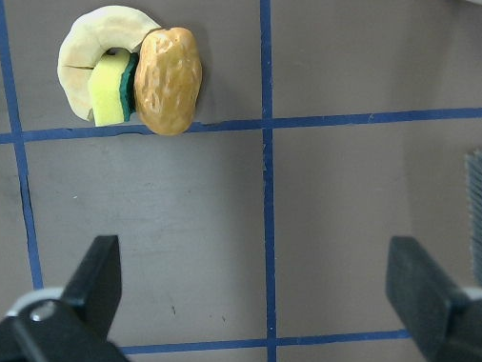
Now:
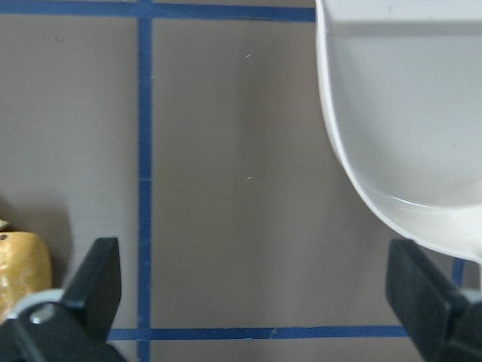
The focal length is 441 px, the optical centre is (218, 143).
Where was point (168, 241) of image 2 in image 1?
[284, 42]
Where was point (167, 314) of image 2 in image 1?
[285, 104]
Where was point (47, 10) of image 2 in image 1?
out of view
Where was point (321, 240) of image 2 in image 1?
[405, 37]
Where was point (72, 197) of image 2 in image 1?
[210, 8]
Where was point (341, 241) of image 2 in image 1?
[421, 37]
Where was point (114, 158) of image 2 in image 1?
out of view
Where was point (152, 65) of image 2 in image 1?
out of view
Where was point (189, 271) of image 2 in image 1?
[302, 66]
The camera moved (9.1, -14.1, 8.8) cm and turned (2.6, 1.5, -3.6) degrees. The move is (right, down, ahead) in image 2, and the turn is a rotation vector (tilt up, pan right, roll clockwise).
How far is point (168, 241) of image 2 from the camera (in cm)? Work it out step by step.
In image 1: (284, 42)
Lens distortion: small
With the camera's turn undone = (284, 42) rotated by (-2.6, -1.5, 3.6) degrees = (277, 67)
Disparity in y = 67 - 241 = -174 px
Pixels from centre = 67 - 143 = -76 px
Depth = (focal length * move down - pixels from centre * move ahead) / disparity = (441 * (-14.1) - (-76) * 8.8) / (-174) = (-6218.1 - (-668.8)) / (-174) = -5549.3 / (-174) = 31.9 cm
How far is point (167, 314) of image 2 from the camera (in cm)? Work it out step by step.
In image 1: (285, 104)
Lens distortion: small
With the camera's turn undone = (285, 104) rotated by (-2.6, -1.5, 3.6) degrees = (275, 128)
Disparity in y = 128 - 314 = -186 px
Pixels from centre = 128 - 143 = -15 px
Depth = (focal length * move down - pixels from centre * move ahead) / disparity = (441 * (-14.1) - (-15) * 8.8) / (-186) = (-6218.1 - (-132)) / (-186) = -6086.1 / (-186) = 32.7 cm
